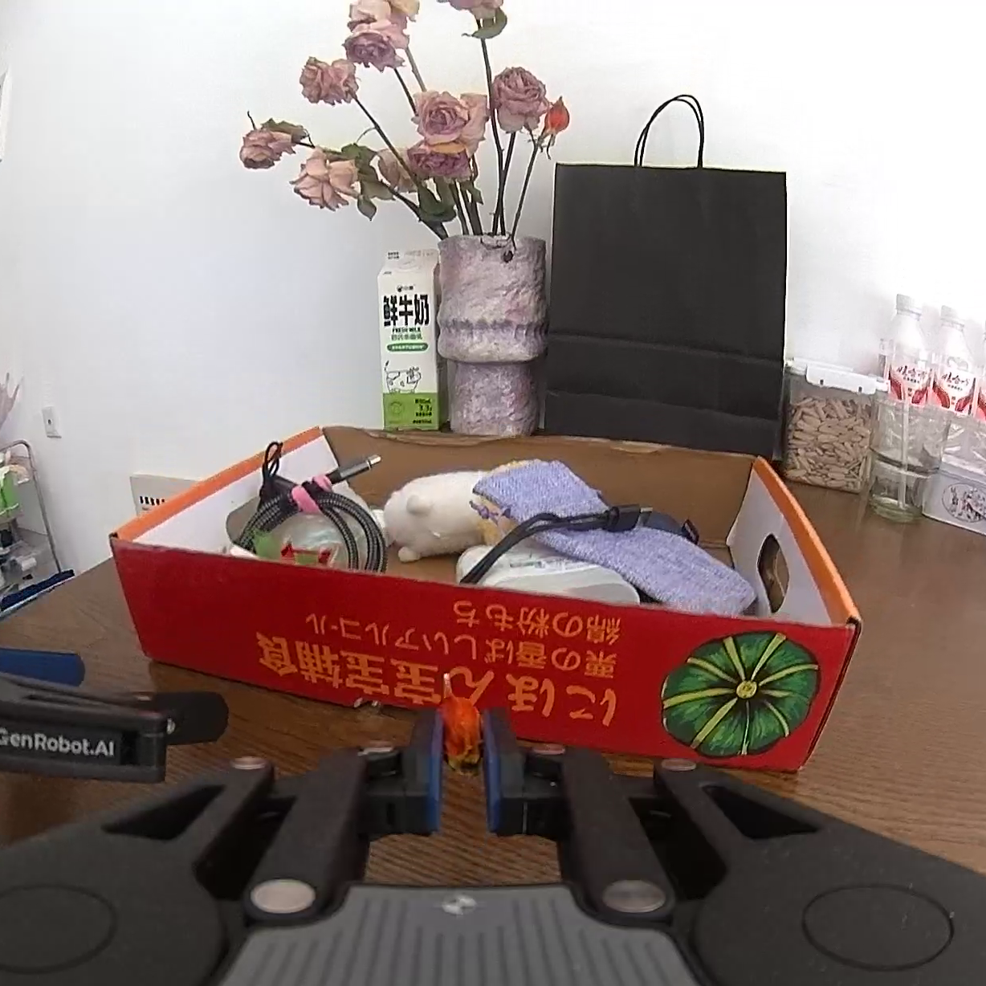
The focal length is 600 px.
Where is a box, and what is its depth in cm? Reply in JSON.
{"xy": [596, 675], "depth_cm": 20.7}
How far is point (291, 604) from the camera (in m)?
0.23
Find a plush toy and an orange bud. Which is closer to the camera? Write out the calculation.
Plush toy: pixel (430, 516), depth ≈ 36.7 cm
Orange bud: pixel (462, 748), depth ≈ 12.8 cm
Compare the depths: 12.8 < 36.7
Closer: orange bud
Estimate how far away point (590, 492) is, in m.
0.34
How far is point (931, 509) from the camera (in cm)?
46.7
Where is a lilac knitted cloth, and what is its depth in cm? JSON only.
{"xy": [551, 483], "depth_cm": 32.1}
